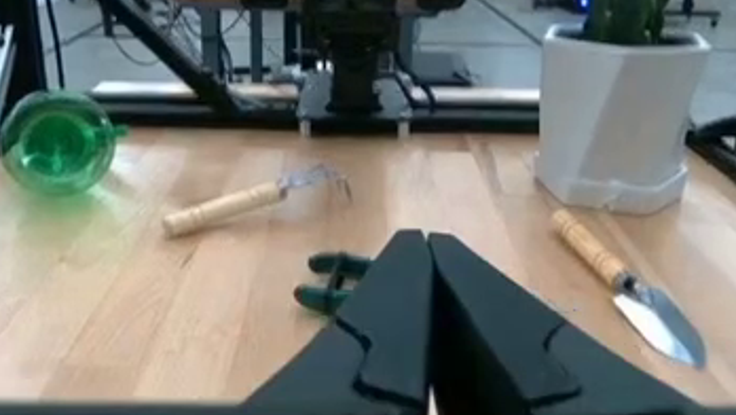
**Question:** If this photo were mirrored horizontally, which would appear on the right, the bottle @ (58,132) or the wooden handle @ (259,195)?
1: the wooden handle
2: the bottle
**Answer:** 2

**Question:** If a scanner read the photo column by column starting from the left, which would it reach first: the wooden handle or the bottle @ (58,132)?
1: the bottle
2: the wooden handle
**Answer:** 1

